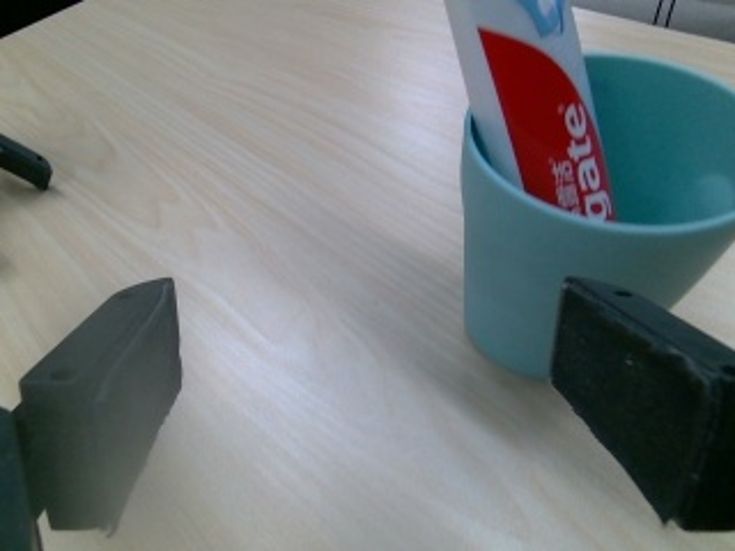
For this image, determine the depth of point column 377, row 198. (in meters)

Maybe 0.292 meters.

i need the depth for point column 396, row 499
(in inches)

The camera is 7.5 inches from point column 396, row 499.

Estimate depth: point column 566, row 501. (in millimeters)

188 millimeters.

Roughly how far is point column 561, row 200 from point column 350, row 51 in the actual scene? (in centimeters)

Around 29.7 centimeters, point to point.

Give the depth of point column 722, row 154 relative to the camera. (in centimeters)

The camera is 17.3 centimeters from point column 722, row 154.

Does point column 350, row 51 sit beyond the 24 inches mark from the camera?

No

